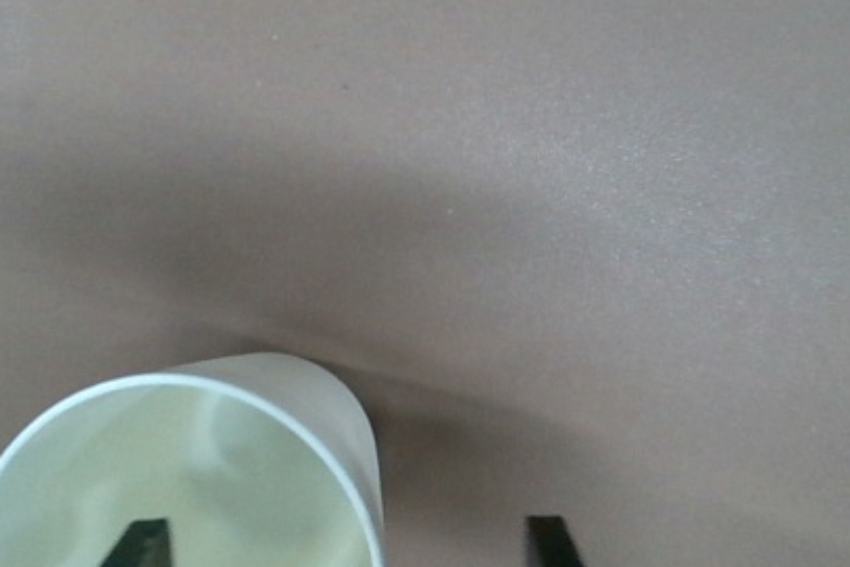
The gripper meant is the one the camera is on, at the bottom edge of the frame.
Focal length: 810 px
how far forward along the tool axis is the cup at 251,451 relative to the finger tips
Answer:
About 5.4 centimeters, forward only.
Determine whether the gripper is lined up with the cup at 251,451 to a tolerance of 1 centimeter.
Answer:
Nope.
